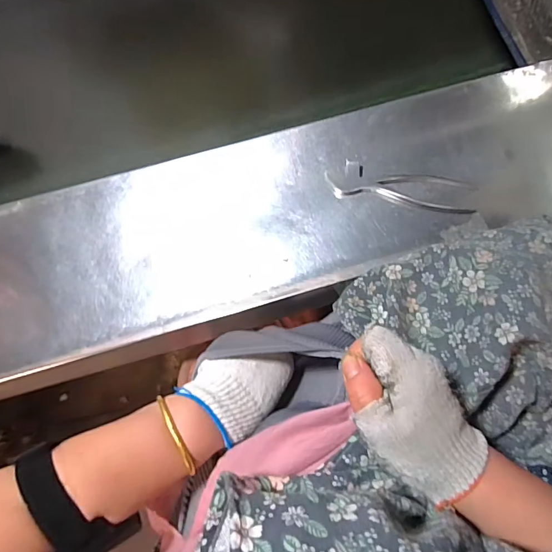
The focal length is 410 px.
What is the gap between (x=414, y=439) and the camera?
0.28 metres

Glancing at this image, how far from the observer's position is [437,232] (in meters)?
0.51

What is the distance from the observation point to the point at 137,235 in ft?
1.82

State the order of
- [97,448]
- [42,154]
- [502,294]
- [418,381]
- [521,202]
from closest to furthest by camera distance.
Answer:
[418,381], [97,448], [502,294], [521,202], [42,154]

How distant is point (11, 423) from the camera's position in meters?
1.36

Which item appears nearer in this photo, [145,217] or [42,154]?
[145,217]

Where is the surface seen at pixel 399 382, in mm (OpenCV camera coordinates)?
(87, 73, 285)

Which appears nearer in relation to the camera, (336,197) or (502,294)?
(502,294)

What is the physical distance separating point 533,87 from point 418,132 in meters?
0.18

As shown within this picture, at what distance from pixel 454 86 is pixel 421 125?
76 mm

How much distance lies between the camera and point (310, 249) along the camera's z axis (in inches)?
20.78

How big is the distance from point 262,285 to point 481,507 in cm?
31.7

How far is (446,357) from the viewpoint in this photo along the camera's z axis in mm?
387

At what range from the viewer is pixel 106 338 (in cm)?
53.4

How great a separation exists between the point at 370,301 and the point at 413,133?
0.25 meters

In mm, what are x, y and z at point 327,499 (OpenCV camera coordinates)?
(32, 128, 249)

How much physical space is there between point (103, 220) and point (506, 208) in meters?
0.53

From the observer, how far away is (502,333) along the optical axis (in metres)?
0.35

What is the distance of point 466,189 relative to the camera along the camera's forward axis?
0.52 metres

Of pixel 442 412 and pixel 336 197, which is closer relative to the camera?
pixel 442 412

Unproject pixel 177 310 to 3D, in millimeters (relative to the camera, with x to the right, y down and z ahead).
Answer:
(-118, 40, 533)

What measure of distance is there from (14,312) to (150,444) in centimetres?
33.0

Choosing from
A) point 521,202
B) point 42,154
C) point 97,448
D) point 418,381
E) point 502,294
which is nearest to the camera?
point 418,381
